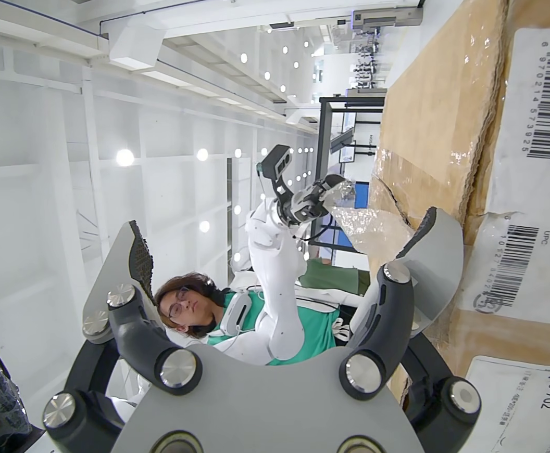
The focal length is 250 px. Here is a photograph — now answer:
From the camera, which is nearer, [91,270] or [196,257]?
[91,270]

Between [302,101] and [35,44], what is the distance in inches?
185.90

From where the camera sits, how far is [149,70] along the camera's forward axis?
10.953 ft

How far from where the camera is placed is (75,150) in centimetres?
307.1

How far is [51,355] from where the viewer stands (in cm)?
315.6

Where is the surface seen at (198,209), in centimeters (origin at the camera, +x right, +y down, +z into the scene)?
(-148.4, -29.8, 472.4)

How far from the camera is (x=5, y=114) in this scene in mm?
2461

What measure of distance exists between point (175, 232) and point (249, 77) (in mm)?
3336

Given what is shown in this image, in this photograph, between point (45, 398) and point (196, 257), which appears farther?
point (196, 257)

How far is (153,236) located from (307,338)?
3825 mm

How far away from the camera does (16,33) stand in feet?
7.36

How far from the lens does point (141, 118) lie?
3667 mm

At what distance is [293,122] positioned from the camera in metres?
5.98

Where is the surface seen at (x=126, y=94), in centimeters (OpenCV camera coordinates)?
(-217.9, -187.6, 343.7)

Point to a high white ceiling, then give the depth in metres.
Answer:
[23,105], 2.571 metres

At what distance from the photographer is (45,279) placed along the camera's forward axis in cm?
302.8

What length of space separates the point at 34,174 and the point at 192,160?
217.3cm

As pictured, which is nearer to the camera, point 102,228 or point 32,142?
point 32,142
